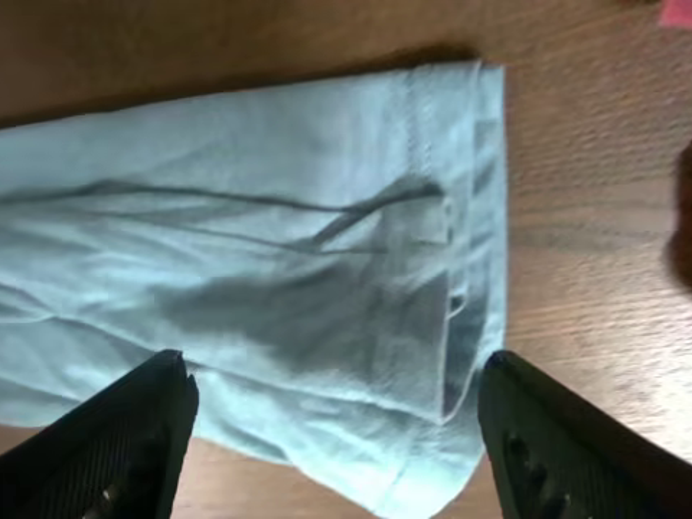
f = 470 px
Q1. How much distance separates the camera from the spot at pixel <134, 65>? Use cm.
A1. around 18.0 cm

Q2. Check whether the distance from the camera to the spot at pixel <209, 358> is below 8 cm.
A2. no

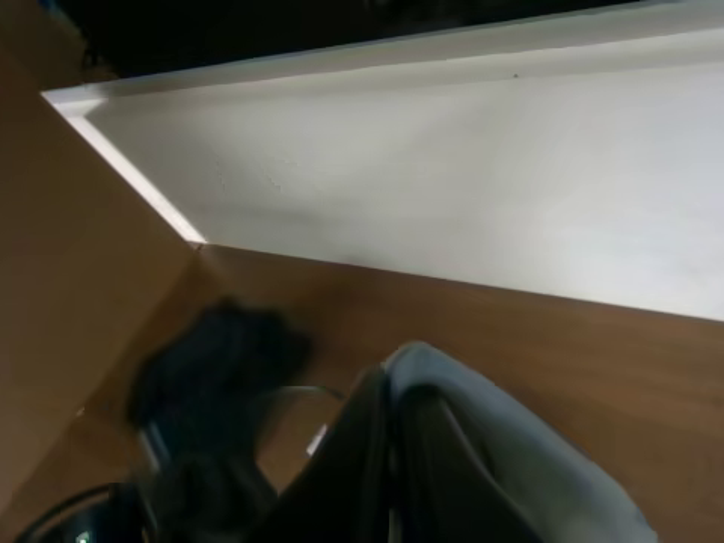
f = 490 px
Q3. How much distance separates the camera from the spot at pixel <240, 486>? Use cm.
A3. around 31.3 cm

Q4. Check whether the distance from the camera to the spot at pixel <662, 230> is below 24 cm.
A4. no

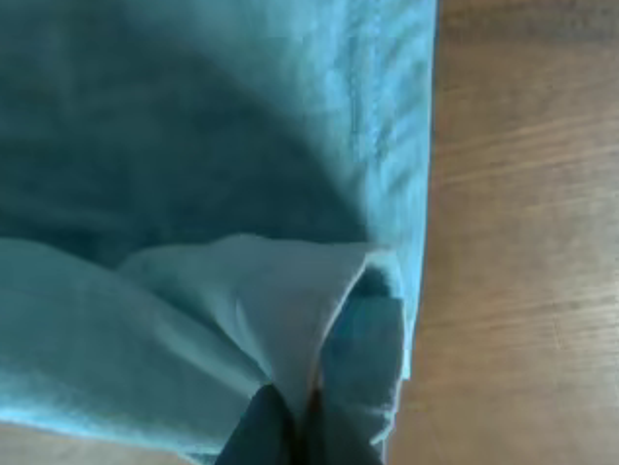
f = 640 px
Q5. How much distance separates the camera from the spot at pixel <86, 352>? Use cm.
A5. around 19.2 cm

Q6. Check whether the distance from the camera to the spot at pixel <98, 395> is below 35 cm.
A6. yes

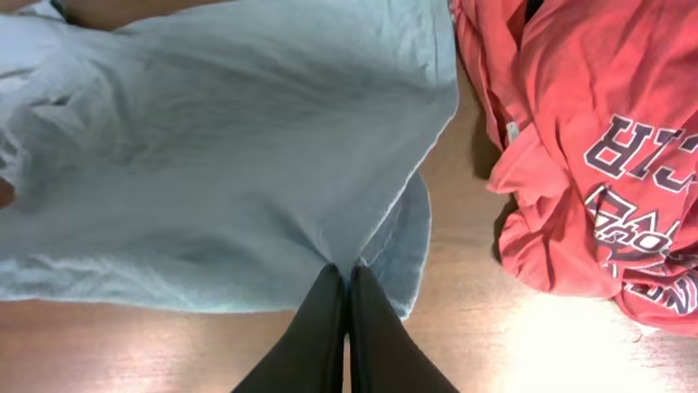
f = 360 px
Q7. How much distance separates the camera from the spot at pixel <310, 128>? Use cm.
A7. around 41.6 cm

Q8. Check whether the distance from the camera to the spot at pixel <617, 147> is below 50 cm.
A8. yes

